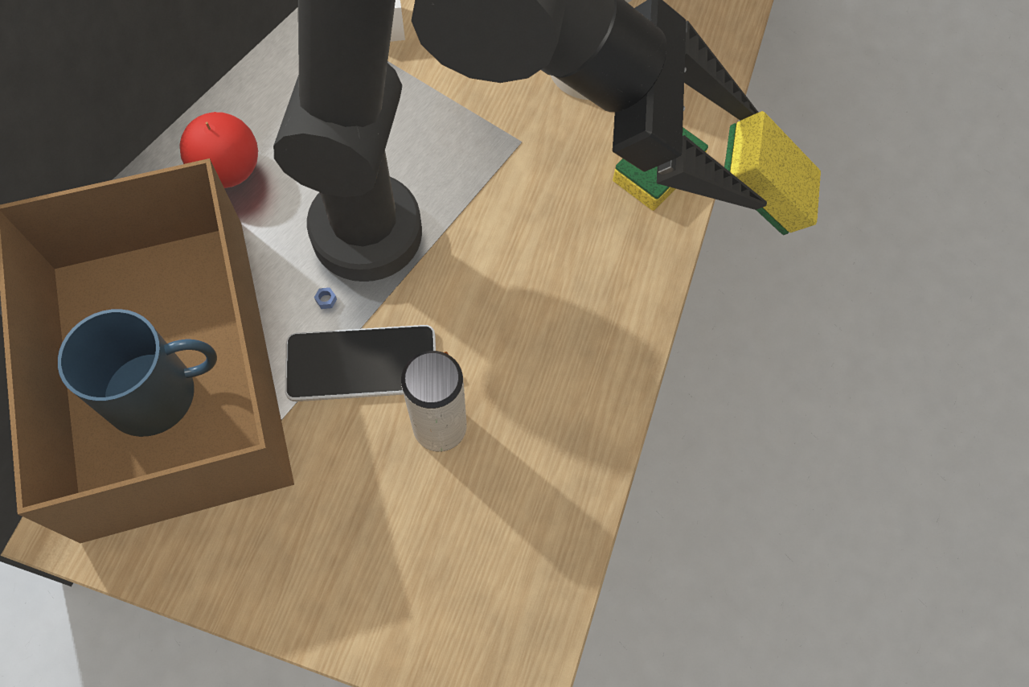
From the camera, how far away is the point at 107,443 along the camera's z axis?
34.10 inches

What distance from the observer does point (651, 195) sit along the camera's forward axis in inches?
38.17

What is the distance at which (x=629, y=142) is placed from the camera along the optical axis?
2.044ft

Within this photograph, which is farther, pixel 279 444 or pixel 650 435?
pixel 650 435

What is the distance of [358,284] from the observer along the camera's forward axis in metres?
0.945

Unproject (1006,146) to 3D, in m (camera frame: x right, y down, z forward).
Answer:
(1.159, -0.463, 2.111)

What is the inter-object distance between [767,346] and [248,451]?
1.372m

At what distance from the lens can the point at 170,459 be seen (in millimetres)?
861

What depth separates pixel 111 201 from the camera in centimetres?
86.9

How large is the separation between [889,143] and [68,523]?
1.941m

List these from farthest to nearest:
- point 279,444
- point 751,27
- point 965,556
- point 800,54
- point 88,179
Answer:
1. point 800,54
2. point 965,556
3. point 88,179
4. point 751,27
5. point 279,444

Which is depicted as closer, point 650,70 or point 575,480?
point 650,70

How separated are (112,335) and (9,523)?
75.8 cm

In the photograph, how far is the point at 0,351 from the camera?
1263 mm

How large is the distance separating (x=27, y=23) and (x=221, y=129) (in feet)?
1.310

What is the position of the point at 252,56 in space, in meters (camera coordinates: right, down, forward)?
(-0.311, -0.339, 1.062)

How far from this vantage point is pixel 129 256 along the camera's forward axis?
0.948 meters
